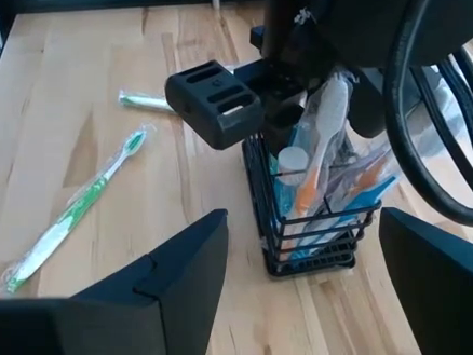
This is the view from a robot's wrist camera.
Query: After a 40 centimetres push forward along its pointing axis, is the end effector still shy of the toothbrush located at 59,230?
(a) No (b) Yes
Result: (a) No
Query: Please state the horizontal and vertical adjustment that aligns the gripper's axis with the toothbrush located at 59,230.
(a) left 20.5 centimetres / up 11.2 centimetres (b) right 20.5 centimetres / up 11.2 centimetres (c) left 20.5 centimetres / down 11.2 centimetres (d) right 20.5 centimetres / down 11.2 centimetres
Result: (c) left 20.5 centimetres / down 11.2 centimetres
